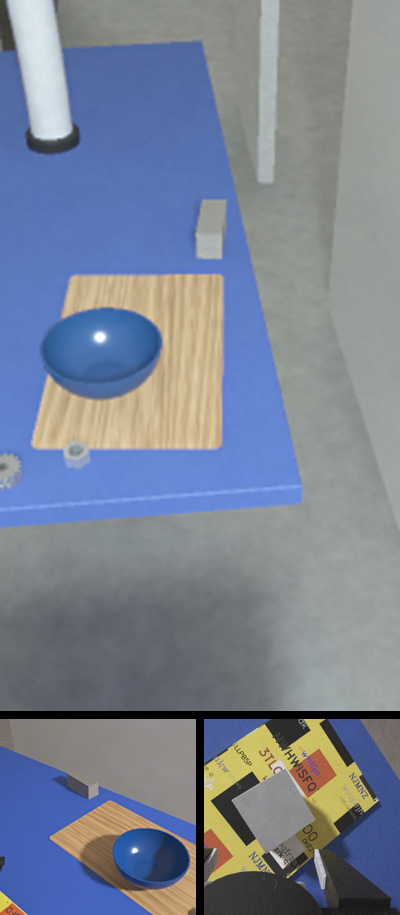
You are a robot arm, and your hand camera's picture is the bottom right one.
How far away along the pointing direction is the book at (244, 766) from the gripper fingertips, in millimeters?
about 110 millimeters
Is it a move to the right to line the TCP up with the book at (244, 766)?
no
